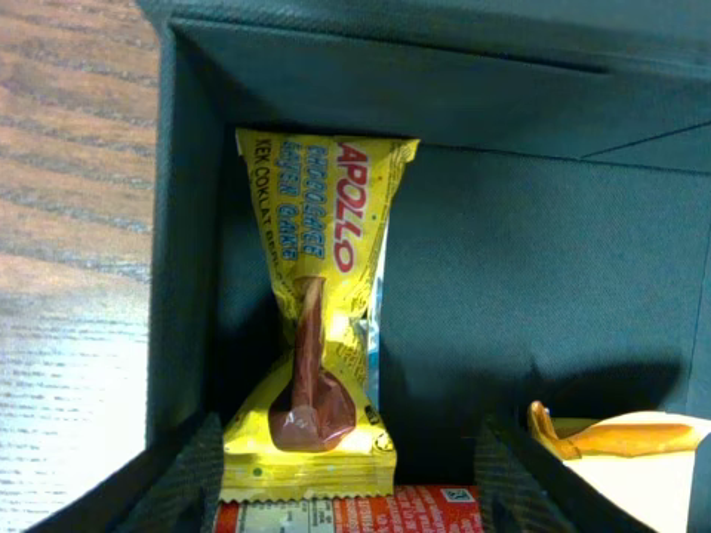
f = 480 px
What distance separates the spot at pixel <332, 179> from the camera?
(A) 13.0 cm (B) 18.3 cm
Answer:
A
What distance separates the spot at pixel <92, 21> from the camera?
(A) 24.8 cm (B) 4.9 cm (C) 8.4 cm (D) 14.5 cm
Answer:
D
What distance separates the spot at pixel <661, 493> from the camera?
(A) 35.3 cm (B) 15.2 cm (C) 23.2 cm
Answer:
B
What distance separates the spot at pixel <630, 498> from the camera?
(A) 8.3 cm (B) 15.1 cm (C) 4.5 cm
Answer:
B
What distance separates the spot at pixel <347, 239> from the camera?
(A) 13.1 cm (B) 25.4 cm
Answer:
A
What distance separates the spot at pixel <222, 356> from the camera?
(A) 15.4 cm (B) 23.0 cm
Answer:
A
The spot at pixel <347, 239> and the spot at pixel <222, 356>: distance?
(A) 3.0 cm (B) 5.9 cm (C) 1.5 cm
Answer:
B
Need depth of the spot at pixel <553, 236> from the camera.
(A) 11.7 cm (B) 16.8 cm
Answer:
B
